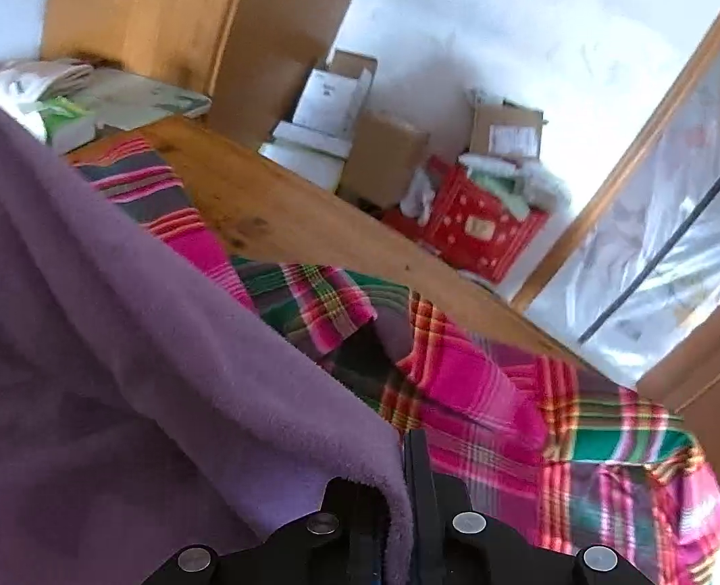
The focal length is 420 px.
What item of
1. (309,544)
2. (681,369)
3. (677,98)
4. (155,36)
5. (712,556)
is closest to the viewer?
(309,544)

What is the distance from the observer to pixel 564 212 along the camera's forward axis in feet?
3.883

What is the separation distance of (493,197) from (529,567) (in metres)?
1.011

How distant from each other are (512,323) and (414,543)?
33.3 centimetres

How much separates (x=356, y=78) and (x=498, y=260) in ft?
2.229

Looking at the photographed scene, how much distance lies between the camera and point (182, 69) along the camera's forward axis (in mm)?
779

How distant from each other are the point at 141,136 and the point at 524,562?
1.504 ft

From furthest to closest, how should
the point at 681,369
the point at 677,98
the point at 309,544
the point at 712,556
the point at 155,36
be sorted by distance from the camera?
the point at 681,369
the point at 677,98
the point at 155,36
the point at 712,556
the point at 309,544

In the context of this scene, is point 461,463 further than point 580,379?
No

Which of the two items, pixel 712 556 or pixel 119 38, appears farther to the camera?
pixel 119 38

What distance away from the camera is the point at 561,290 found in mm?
1599

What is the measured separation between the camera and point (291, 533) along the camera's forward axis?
0.232ft

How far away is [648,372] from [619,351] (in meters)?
0.191

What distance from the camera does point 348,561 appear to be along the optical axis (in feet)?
0.213

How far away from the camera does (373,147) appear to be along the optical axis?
1062 millimetres

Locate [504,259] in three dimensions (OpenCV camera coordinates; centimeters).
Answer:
(39.5, -9.7, 109.6)

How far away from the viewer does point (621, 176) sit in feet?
3.402

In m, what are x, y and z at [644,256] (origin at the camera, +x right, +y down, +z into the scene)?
(1.118, -0.171, 1.372)

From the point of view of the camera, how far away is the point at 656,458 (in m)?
0.242

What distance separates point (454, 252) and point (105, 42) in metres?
1.121

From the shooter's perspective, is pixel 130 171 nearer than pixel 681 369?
Yes

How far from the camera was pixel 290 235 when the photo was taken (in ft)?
1.168

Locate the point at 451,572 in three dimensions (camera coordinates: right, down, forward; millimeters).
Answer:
(16, 50, 62)
